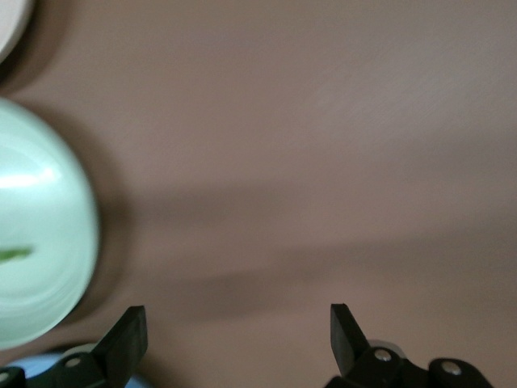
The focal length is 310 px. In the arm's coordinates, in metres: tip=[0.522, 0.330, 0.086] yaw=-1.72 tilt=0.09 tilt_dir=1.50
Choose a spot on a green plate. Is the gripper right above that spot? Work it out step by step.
Green plate: at (49, 221)
Spot straight below the gripper: (255, 255)
Gap right in the image ≈ -0.164 m
Gap up in the image ≈ 0.029 m
Image right, in the arm's axes = (cos(yaw), sin(yaw)) = (cos(-1.72), sin(-1.72)) = (-0.149, -0.989)
Image up, in the arm's axes = (-sin(yaw), cos(yaw)) = (0.989, -0.149)
Move = gap right × image right + gap up × image up = -0.164 × (-0.149, -0.989) + 0.029 × (0.989, -0.149) = (0.053, 0.158) m
Goal = tip + move = (0.522, 0.330) + (0.053, 0.158) = (0.575, 0.488) m
Length of the move = √(0.053² + 0.158²) = 0.167 m
Lined up (within 0.02 m)? 0.167 ≥ 0.02, so no
